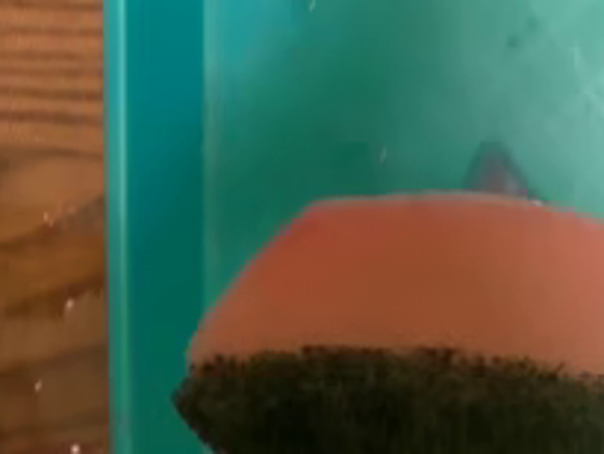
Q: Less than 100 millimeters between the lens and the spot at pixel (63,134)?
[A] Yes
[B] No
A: B
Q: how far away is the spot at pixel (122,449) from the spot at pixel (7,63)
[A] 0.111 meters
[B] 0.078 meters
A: B
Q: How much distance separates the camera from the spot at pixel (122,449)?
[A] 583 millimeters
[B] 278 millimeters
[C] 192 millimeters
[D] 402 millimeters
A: C
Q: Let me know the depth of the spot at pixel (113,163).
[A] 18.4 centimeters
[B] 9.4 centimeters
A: A
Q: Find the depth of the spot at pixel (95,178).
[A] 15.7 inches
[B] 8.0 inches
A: B
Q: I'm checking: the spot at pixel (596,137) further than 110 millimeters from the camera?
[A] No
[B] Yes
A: B
